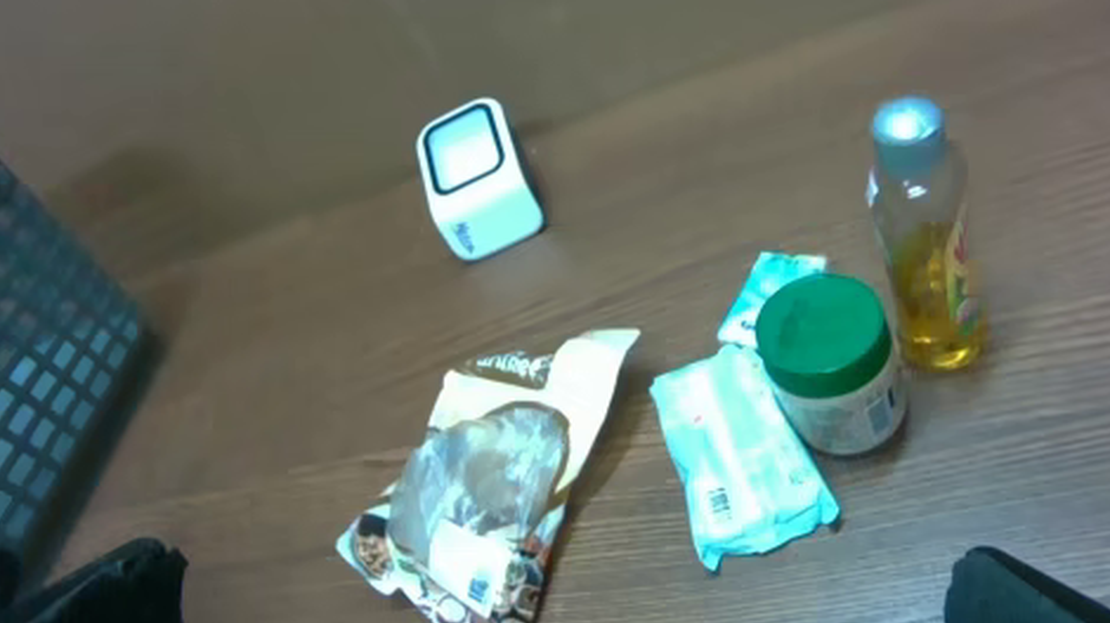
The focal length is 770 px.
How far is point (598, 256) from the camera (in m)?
0.635
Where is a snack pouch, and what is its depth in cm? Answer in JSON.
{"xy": [452, 543], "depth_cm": 44.5}
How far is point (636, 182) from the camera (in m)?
0.676
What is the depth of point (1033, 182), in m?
0.495
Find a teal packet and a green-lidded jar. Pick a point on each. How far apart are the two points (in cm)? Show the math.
Teal packet: pixel (761, 499), depth ≈ 41.2 cm
Green-lidded jar: pixel (823, 333), depth ≈ 38.6 cm
Gap across the image ≈ 9.4 cm
Depth gap = 41.2 - 38.6 = 2.6 cm
Straight-line distance = √(gap across the image² + depth gap²) = √(9.4² + 2.6²) = 9.8 cm
